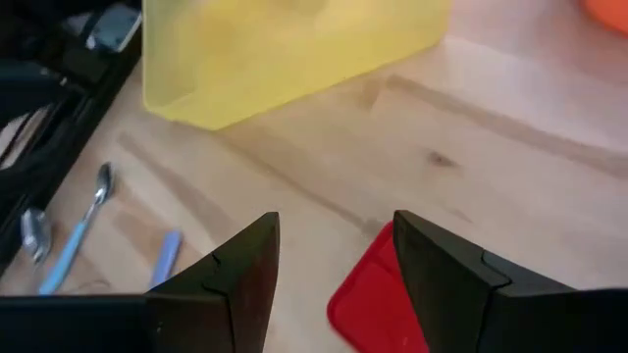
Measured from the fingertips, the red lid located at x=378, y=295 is 5.7cm away.
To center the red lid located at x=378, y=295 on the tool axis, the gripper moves 2.0cm to the right and 4.8cm down.
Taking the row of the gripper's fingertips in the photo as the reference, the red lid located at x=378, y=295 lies below it.
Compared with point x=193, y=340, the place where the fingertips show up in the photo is higher.
